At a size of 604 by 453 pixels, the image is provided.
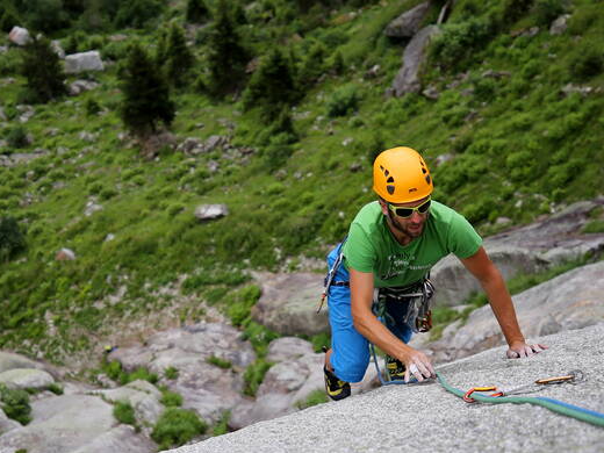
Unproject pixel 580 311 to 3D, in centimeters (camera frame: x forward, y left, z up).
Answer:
(752, -370, -117)

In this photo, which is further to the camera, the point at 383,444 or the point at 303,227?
the point at 303,227

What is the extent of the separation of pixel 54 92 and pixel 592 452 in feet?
137

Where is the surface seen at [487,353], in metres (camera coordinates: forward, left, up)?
(6.65, -2.23, -1.59)

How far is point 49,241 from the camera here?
67.9 feet

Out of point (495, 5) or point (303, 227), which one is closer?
point (303, 227)

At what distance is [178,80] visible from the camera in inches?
1353

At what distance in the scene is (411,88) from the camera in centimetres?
2232

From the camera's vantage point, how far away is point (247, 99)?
28.0 metres

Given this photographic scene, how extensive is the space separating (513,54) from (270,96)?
37.3 feet

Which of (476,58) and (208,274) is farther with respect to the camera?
(476,58)

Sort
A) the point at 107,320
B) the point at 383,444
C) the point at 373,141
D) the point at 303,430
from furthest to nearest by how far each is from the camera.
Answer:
the point at 373,141, the point at 107,320, the point at 303,430, the point at 383,444

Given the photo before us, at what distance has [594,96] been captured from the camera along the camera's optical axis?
15988 millimetres

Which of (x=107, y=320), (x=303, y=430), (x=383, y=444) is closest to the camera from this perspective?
(x=383, y=444)

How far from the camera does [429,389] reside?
486 cm

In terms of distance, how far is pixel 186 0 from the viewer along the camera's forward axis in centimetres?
4916

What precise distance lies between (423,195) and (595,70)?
15390mm

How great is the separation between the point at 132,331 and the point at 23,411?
19.3ft

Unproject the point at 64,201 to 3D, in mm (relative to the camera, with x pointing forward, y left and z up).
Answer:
(24332, 12647, 1317)

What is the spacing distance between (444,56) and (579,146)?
8549mm

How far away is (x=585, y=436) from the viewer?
115 inches

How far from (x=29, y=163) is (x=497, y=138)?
2613 cm

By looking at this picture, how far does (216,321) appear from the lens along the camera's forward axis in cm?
1457
